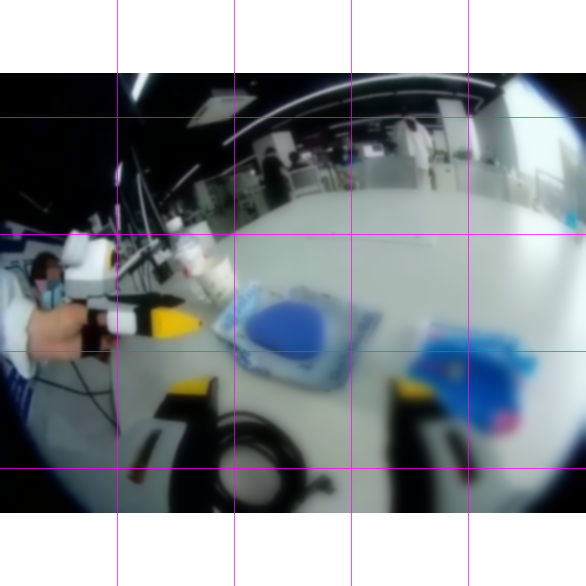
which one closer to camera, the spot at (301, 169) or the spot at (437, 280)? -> The spot at (437, 280)
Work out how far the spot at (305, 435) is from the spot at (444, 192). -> 933 millimetres
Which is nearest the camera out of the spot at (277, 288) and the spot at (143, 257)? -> The spot at (277, 288)
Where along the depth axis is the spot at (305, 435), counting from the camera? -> 132 millimetres
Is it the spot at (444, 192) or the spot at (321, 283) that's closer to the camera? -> The spot at (321, 283)
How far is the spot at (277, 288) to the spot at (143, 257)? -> 525 millimetres
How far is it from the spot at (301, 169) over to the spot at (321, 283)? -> 2691 millimetres
